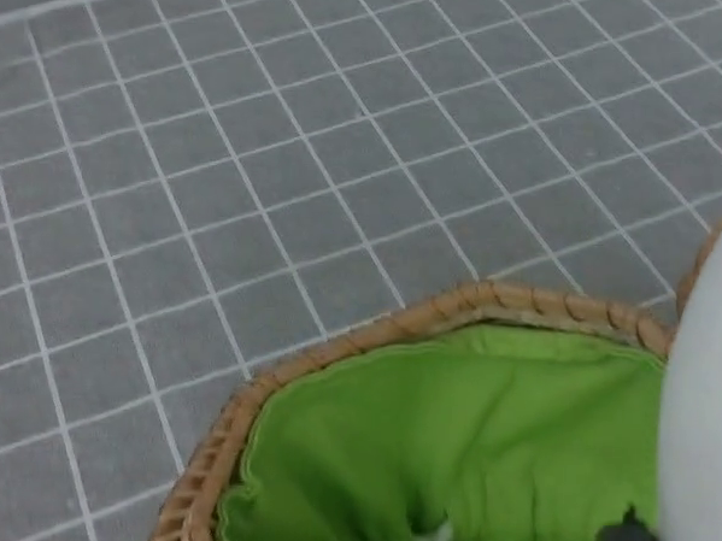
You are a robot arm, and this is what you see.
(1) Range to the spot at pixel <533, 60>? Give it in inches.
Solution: 26.0 in
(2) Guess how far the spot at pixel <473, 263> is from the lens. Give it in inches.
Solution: 21.3 in
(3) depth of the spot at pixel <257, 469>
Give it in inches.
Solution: 12.5 in
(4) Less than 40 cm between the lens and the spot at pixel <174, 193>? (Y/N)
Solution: N
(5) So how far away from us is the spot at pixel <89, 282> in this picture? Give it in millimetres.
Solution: 557 mm
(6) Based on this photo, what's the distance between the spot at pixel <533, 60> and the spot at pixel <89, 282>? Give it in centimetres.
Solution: 29.0 cm
